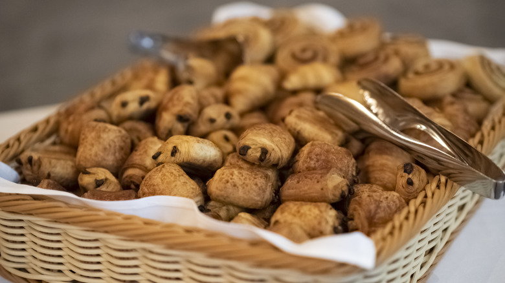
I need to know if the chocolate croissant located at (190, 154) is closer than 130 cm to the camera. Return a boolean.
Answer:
true
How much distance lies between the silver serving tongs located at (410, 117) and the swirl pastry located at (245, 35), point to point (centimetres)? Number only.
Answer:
26.1
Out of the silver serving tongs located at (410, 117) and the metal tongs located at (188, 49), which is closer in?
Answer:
silver serving tongs
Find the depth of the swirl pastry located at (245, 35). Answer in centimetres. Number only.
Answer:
81.4
